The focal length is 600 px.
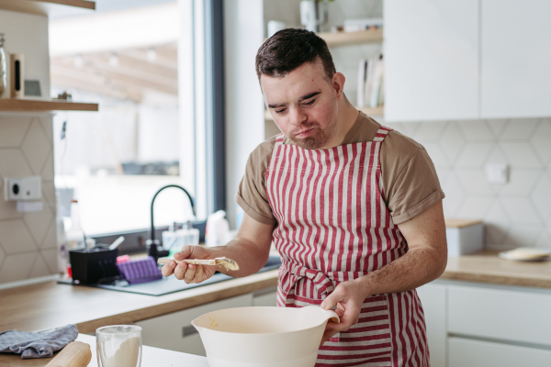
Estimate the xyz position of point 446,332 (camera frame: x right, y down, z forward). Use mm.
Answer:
(675, 588, 2377)

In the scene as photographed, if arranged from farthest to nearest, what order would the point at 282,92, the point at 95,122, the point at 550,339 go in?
the point at 95,122 > the point at 550,339 > the point at 282,92

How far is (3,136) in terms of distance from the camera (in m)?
2.20

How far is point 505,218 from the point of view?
9.30 ft

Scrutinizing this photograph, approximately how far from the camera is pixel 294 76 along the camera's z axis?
1346mm

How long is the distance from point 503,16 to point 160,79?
5.55 feet

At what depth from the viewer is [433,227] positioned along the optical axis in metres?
1.42

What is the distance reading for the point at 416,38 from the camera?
8.70 ft

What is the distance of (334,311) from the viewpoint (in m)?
1.13

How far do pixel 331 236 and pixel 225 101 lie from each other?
1.93 m

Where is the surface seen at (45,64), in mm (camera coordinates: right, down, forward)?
(-891, -460, 2334)

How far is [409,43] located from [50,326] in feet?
6.17

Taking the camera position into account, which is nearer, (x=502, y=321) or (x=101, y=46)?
(x=502, y=321)

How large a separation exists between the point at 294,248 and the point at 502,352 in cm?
112

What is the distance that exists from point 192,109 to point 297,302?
1.91 metres

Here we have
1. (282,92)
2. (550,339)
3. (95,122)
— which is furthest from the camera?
(95,122)

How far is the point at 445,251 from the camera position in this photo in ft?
4.71

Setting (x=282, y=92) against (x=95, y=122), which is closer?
(x=282, y=92)

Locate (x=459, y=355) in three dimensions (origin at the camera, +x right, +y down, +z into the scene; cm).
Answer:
(71, 67, 234)

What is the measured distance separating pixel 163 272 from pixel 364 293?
1.41 ft

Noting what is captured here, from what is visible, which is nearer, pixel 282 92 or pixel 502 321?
pixel 282 92

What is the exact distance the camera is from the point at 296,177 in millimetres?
1606

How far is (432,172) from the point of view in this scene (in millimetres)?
1463
